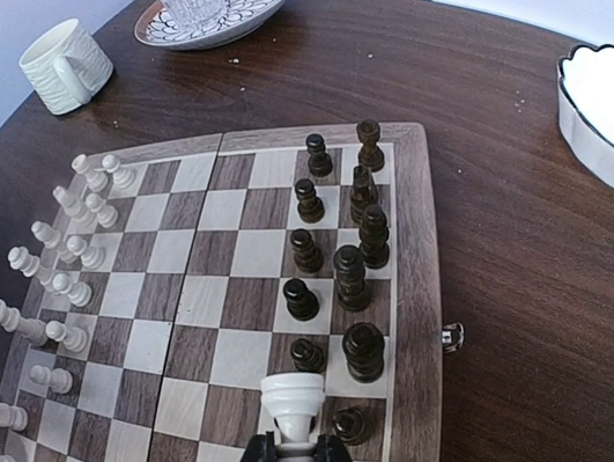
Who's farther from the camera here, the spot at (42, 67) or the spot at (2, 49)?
the spot at (2, 49)

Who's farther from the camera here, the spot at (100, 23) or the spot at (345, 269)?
the spot at (100, 23)

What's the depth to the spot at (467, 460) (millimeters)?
approx. 165mm

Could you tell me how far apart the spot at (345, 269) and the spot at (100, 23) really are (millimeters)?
approx. 712mm

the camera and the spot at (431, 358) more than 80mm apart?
yes

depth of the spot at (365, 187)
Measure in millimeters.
approx. 190mm

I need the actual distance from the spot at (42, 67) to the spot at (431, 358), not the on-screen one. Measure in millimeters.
approx. 466mm

